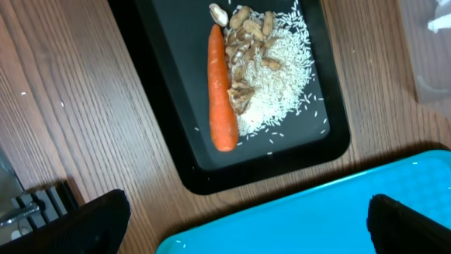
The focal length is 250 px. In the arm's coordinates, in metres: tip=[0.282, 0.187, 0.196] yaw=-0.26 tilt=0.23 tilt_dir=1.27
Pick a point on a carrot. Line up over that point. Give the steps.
Carrot: at (223, 122)
Going straight down, the gripper lands at: (247, 109)
Offset right in the picture ≈ -0.025 m
Offset up in the picture ≈ -0.014 m
Picture right, in the arm's axes = (cos(yaw), sin(yaw)) = (cos(-0.26), sin(-0.26)) = (0.966, -0.257)
Picture up, in the arm's axes = (-sin(yaw), cos(yaw)) = (0.257, 0.966)
Move = offset right × picture right + offset up × picture up = -0.025 × (0.966, -0.257) + (-0.014) × (0.257, 0.966) = (-0.028, -0.007) m
New position = tip + move = (0.282, 0.187) + (-0.028, -0.007) = (0.254, 0.180) m
Length of the move = √((-0.028)² + (-0.007)²) = 0.029 m
Already lined up (within 0.02 m)? 0.029 ≥ 0.02, so no
